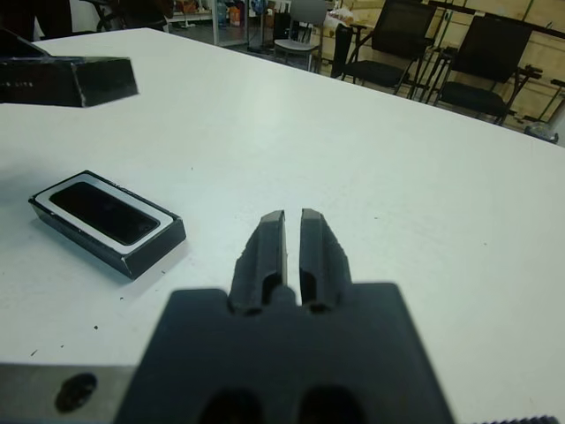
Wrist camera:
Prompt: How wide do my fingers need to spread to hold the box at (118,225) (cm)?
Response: 5.4 centimetres

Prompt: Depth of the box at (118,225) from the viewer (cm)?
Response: 18.3 centimetres

